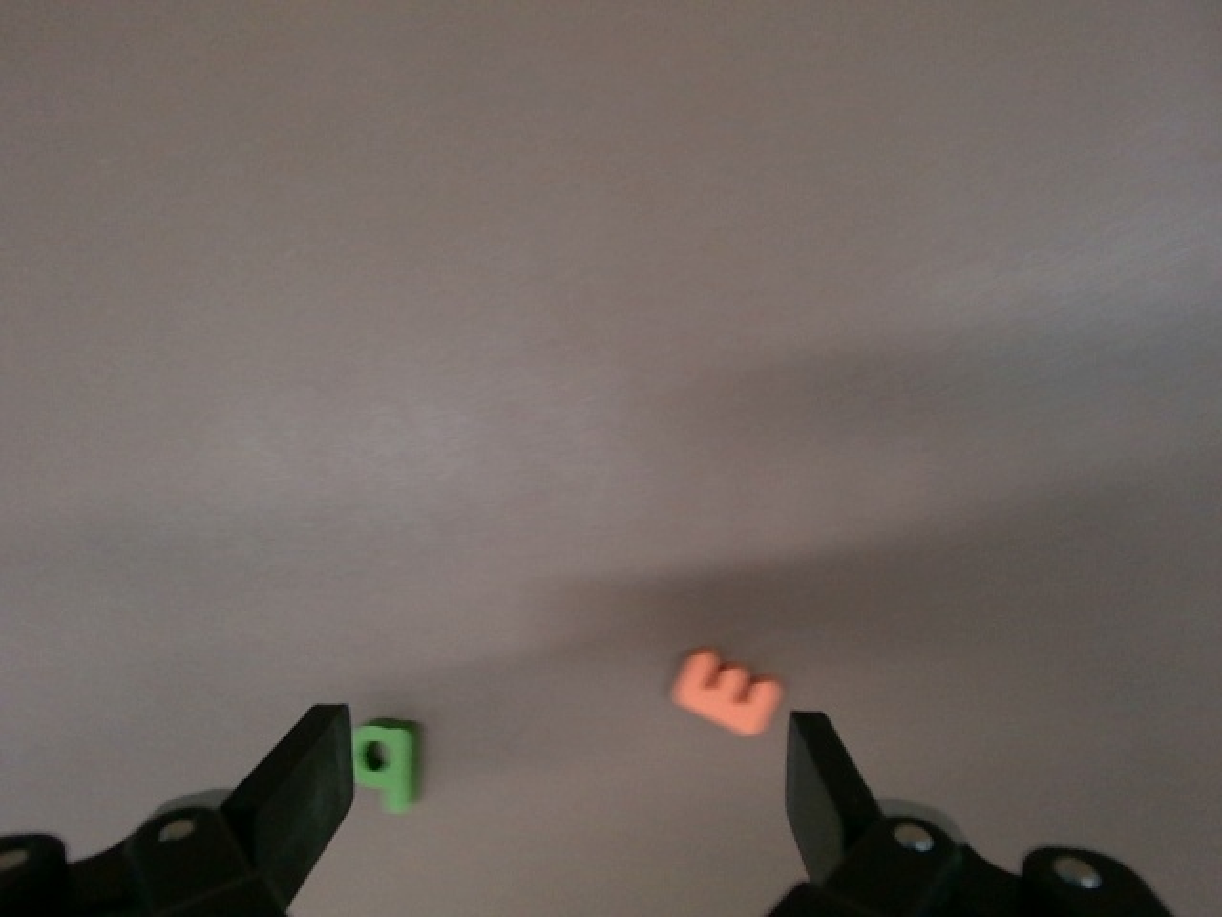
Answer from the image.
Am I right that the orange letter located at (726, 690) is wider than 0.05 meters? (Y/N) N
Determine the length of the orange letter located at (726, 690). 0.037 meters
Give me the range from the camera to the orange letter located at (726, 690). 0.258 meters
In this picture, how far from the camera is the green letter located at (388, 763)? 0.276 meters
